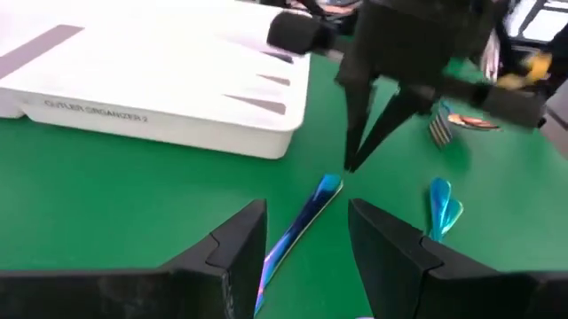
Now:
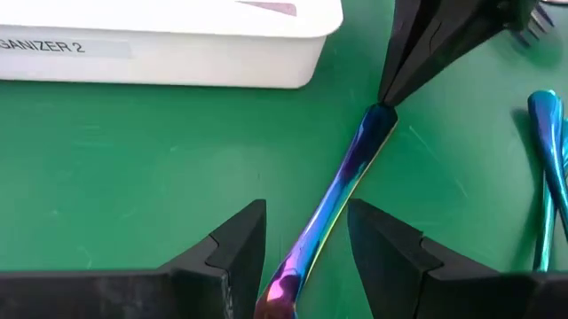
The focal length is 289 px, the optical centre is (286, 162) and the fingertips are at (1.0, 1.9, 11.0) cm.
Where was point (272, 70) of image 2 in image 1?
[256, 146]
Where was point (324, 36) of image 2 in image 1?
[291, 131]
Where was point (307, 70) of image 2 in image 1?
[280, 148]
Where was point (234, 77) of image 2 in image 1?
[228, 147]
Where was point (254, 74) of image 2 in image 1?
[244, 147]
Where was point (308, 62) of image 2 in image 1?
[281, 144]
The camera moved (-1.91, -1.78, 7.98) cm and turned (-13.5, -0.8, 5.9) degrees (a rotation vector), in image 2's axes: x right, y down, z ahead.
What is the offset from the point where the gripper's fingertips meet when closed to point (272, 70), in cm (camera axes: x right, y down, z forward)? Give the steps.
Same point in image 1: (256, 146)
Lens distortion: small
With the camera's turn undone = (256, 146) rotated by (13.5, 0.8, -5.9) degrees = (254, 79)
Disparity in x = 254 - 272 = -18 px
Pixels from centre = 254 - 286 = -32 px
Depth = (focal length · move right - pixels from centre · move ahead) / disparity = (289 · (-1.91) - (-32) · 7.98) / (-18) = (-551.99 - (-255.36)) / (-18) = -296.63 / (-18) = 16.5 cm
Right of the camera = (x - centre x) · depth / focal length = (272 - 286) · 16.5 / 289 = -0.8 cm
Down from the camera = (y - centre y) · depth / focal length = (70 - 162) · 16.5 / 289 = -5.3 cm
From the fingertips = (right, down, depth) - fingertips = (-0.8, -5.3, 16.5) - (1.0, 1.9, 11.0) = (-1.8, -7.2, 5.5) cm
Would closing now pinch that exact spot? no
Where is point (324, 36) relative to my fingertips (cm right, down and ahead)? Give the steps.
Same point in image 1: (291, 131)
Lens distortion: small
With the camera's turn undone = (291, 131) rotated by (13.5, 0.8, -5.9) degrees = (288, 58)
Disparity in x = 288 - 324 = -36 px
Pixels from centre = 288 - 286 = 2 px
Depth = (focal length · move right - pixels from centre · move ahead) / disparity = (289 · (-1.91) - 2 · 7.98) / (-36) = (-551.99 - 15.96) / (-36) = -567.95 / (-36) = 15.8 cm
Right of the camera = (x - centre x) · depth / focal length = (324 - 286) · 15.8 / 289 = 2.1 cm
Down from the camera = (y - centre y) · depth / focal length = (36 - 162) · 15.8 / 289 = -6.9 cm
From the fingertips = (right, down, depth) - fingertips = (2.1, -6.9, 15.8) - (1.0, 1.9, 11.0) = (1.1, -8.8, 4.8) cm
Would closing now pinch that exact spot? no
